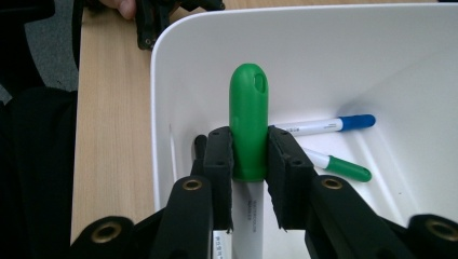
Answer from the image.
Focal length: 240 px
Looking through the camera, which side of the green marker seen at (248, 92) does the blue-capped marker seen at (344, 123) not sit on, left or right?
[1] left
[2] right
[1] left
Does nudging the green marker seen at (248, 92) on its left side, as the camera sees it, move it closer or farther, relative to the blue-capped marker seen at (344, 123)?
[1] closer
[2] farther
[1] closer
